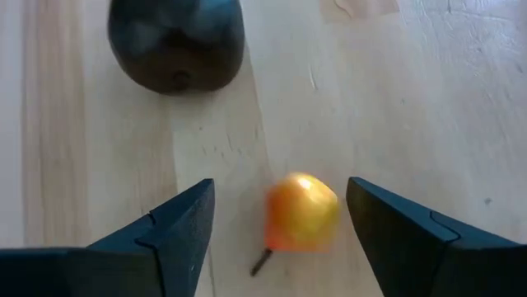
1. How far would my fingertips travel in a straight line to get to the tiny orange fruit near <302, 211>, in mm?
9 millimetres
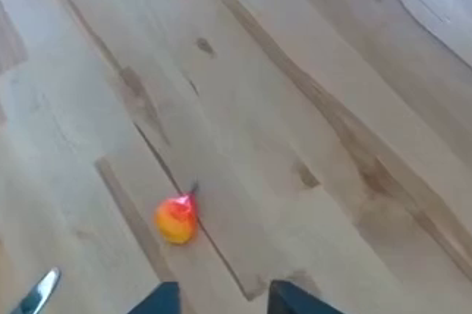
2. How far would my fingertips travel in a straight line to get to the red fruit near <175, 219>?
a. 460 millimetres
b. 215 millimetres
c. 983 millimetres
b
